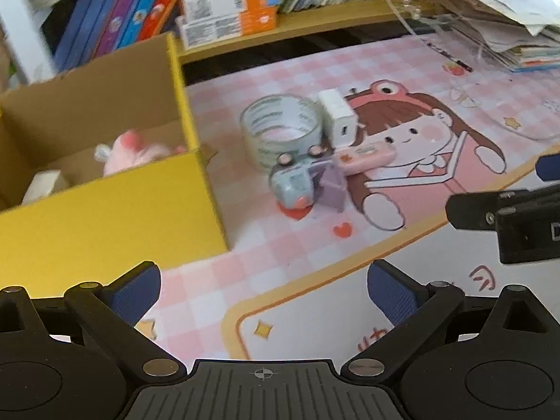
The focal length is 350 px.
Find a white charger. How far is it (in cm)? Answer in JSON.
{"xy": [338, 120], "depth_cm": 35.2}
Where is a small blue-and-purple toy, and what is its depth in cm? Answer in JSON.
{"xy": [300, 187], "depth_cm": 30.2}
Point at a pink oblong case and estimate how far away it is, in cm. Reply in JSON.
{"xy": [365, 156], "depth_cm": 34.1}
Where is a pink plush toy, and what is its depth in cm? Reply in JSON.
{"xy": [131, 151], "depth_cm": 28.1}
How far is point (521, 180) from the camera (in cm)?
32.0
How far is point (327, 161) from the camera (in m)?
0.313
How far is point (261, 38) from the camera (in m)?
0.509
